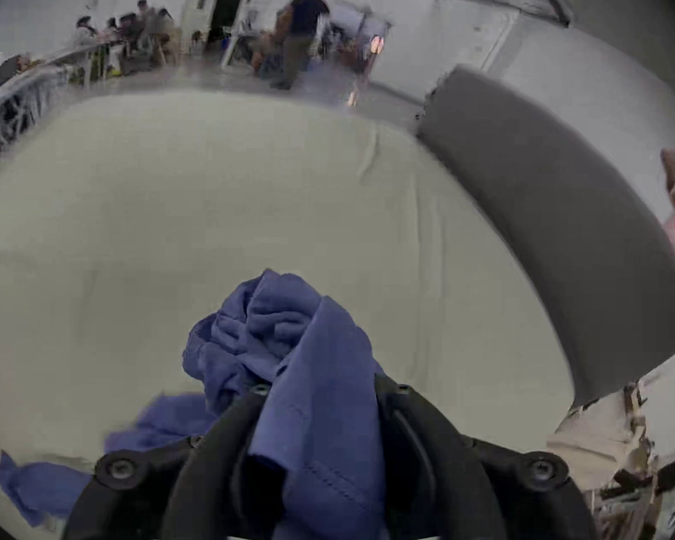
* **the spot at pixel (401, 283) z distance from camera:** 43.0 centimeters
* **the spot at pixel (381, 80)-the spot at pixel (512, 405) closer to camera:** The spot at pixel (512, 405)
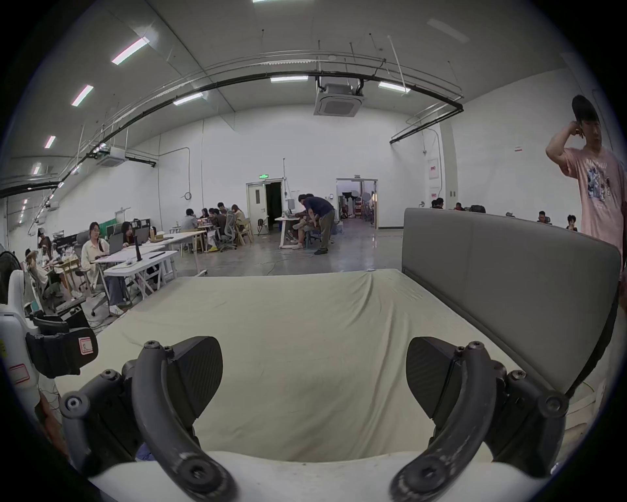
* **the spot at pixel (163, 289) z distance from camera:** 113.9 centimeters
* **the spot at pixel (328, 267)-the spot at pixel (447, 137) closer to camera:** The spot at pixel (328, 267)
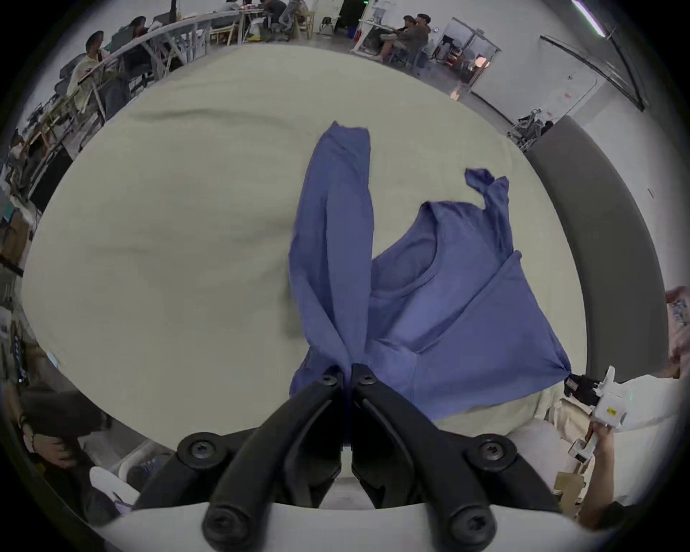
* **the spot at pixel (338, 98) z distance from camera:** 37.8 centimeters
